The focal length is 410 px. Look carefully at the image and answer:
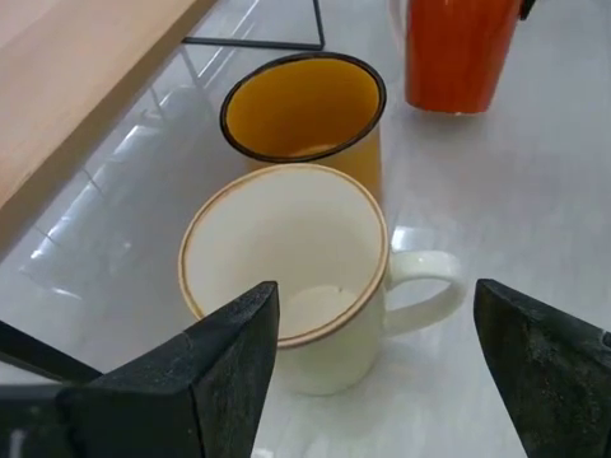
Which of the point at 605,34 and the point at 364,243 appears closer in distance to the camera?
the point at 364,243

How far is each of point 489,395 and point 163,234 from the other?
28.3 cm

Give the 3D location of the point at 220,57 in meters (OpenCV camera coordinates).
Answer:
(-0.104, -0.213, 0.523)

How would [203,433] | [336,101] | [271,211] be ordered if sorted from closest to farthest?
[203,433]
[271,211]
[336,101]

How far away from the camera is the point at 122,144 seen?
456 millimetres

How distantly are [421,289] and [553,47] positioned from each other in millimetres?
328

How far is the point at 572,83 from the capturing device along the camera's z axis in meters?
0.385

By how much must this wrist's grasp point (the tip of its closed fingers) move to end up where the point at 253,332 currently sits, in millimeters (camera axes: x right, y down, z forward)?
(-30, 1, -22)

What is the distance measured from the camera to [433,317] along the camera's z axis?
22.6 centimetres

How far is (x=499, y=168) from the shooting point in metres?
0.340

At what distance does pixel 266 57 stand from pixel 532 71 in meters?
0.299

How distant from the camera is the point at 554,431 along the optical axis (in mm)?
70

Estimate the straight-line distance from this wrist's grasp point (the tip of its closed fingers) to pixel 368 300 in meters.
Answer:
0.058

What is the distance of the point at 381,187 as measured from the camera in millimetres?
339

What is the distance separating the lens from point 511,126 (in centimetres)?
36.6

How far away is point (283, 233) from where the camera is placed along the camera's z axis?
7.53 inches

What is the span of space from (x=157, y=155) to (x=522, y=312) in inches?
16.27

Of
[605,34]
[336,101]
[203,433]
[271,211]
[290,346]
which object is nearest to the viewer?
[203,433]

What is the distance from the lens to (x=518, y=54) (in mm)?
423

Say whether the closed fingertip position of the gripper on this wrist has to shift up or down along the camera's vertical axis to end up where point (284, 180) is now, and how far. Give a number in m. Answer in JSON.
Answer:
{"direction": "up", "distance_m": 0.045}

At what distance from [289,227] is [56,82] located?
16.6cm

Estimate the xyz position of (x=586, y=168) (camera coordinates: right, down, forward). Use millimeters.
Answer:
(233, -50, 323)

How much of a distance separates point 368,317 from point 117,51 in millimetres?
213

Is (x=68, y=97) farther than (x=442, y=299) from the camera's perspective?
Yes

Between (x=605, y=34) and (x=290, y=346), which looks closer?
(x=290, y=346)

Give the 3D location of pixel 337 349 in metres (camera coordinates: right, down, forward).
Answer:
(0.015, 0.054, 0.185)

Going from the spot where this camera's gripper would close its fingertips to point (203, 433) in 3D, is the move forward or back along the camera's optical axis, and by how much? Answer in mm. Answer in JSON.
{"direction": "back", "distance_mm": 44}
